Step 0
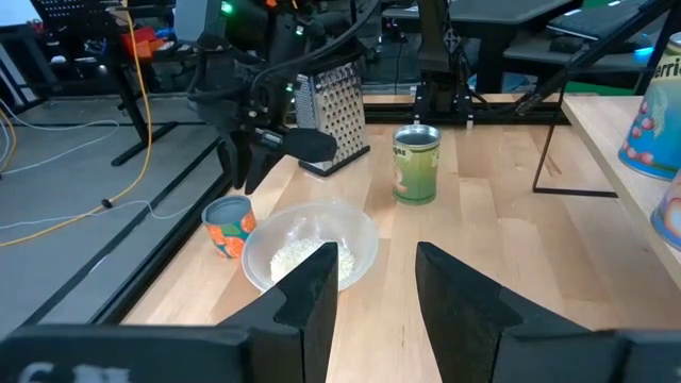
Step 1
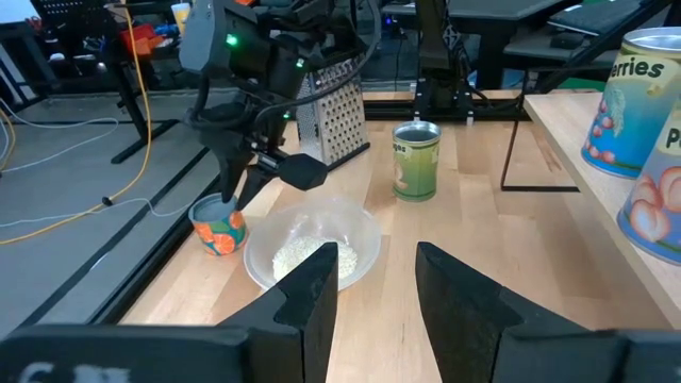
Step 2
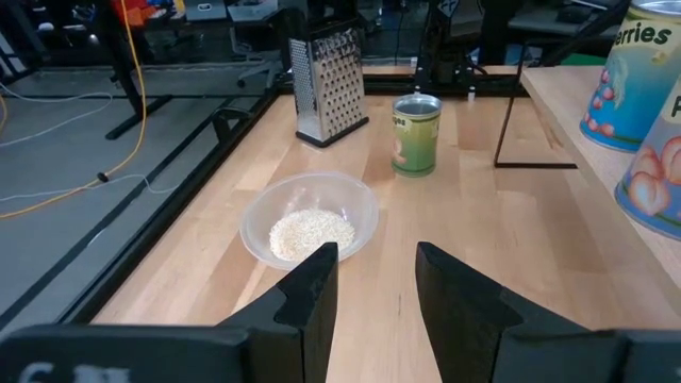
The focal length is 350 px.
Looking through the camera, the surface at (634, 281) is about 34.3cm away.
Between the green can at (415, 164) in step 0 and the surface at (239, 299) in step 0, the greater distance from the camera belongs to the green can at (415, 164) in step 0.
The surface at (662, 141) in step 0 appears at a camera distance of 25.9cm.
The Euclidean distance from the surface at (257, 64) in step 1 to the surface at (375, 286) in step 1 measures 27.2cm.
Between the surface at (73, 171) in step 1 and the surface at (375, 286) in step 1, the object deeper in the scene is the surface at (73, 171) in step 1.
